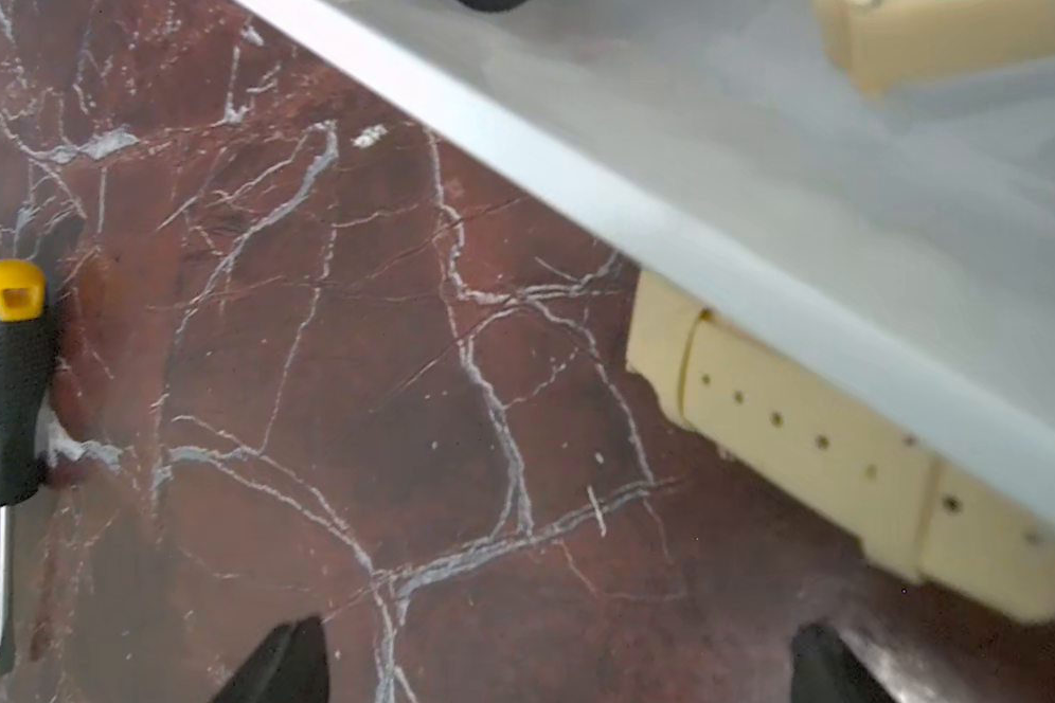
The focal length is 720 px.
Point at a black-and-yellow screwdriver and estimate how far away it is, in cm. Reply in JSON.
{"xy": [7, 322], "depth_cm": 25.4}
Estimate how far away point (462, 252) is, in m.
0.163
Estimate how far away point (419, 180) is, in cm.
17.0
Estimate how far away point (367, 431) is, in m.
0.181
